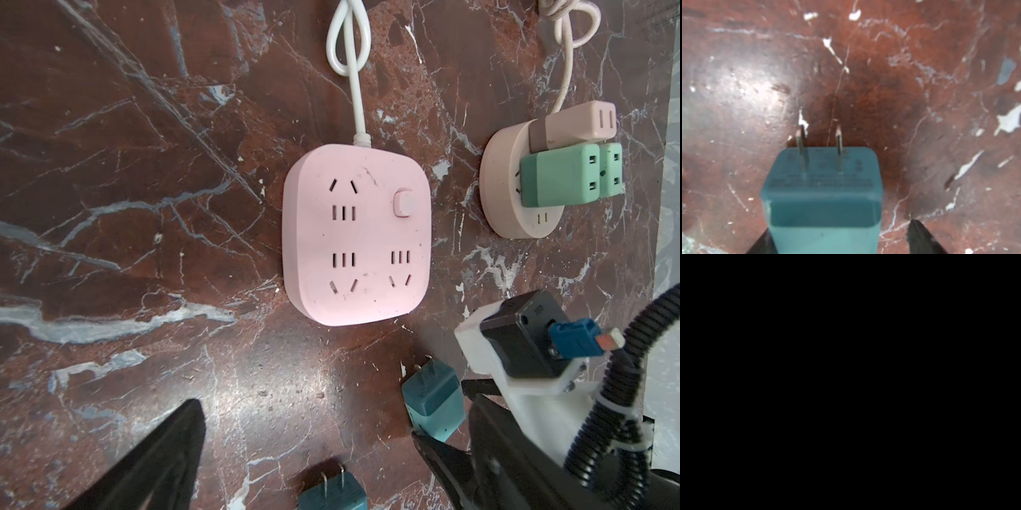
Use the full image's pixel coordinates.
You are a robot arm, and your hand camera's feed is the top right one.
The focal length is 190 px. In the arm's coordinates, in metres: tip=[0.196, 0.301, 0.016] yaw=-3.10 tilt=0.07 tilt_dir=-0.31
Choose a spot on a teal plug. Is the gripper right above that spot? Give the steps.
Teal plug: at (822, 182)
Going straight down, the gripper lands at: (841, 228)
Gap right in the image ≈ -0.005 m
Gap up in the image ≈ 0.038 m
Image right, in the arm's axes = (cos(yaw), sin(yaw)) = (cos(-3.10), sin(-3.10)) = (-0.999, -0.042)
Image up, in the arm's axes = (-sin(yaw), cos(yaw)) = (0.042, -0.999)
Move = gap right × image right + gap up × image up = -0.005 × (-0.999, -0.042) + 0.038 × (0.042, -0.999) = (0.007, -0.038) m
Target = tip + move = (0.196, 0.301) + (0.007, -0.038) = (0.203, 0.263) m
Length of the move = √(0.007² + (-0.038)²) = 0.039 m
Lined up (within 0.02 m)? 0.039 ≥ 0.02, so no
